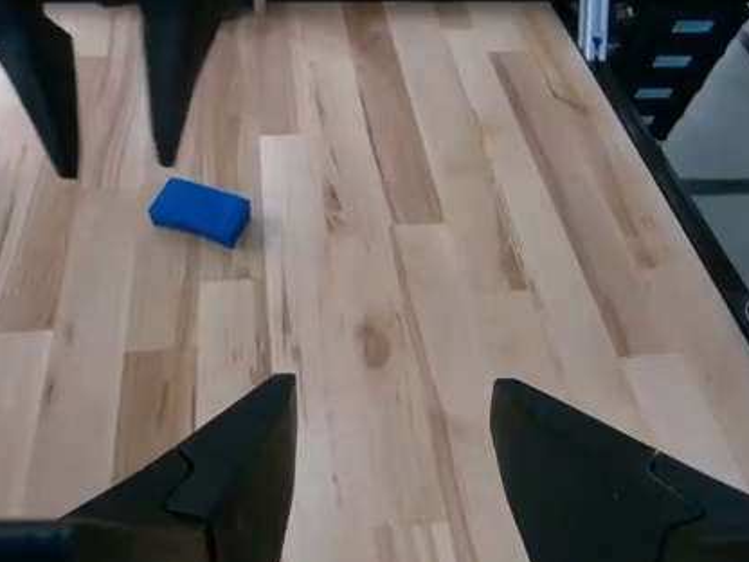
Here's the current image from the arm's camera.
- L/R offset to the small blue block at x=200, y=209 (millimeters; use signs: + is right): -108
